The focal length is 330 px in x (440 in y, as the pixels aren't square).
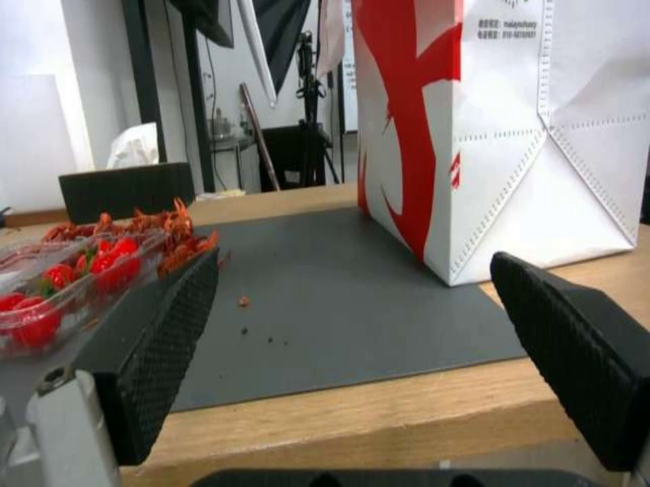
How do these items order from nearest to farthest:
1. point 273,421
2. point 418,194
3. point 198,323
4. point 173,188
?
point 198,323 < point 273,421 < point 418,194 < point 173,188

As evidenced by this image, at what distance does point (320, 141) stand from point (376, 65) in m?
1.841

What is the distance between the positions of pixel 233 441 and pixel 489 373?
0.479 feet

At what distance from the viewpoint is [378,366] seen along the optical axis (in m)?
0.205

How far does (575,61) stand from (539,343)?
0.865ft

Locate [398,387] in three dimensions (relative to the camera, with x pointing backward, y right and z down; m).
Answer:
(-0.188, 0.042, 0.063)

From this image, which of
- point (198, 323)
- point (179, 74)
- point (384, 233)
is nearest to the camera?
point (198, 323)

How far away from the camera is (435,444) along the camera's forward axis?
166 mm

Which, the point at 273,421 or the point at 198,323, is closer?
the point at 198,323

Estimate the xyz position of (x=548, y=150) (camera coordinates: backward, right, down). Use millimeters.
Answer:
(-279, 191, -59)

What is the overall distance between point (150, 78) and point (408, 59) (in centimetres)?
82.1

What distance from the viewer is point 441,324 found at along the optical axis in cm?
23.8

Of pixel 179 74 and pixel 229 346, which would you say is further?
pixel 179 74

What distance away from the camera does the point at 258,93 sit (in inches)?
106.97

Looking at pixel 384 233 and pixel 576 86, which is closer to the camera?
pixel 576 86

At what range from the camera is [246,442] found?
0.168 metres

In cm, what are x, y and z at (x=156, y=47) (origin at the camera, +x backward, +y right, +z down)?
(-100.6, -52.0, -45.3)

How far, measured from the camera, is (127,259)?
0.343 meters

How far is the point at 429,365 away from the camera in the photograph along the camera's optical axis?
0.201 meters

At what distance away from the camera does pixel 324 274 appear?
1.109ft

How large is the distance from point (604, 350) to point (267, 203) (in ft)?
2.155

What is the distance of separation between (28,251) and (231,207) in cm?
33.7

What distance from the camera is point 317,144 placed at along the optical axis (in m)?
2.251
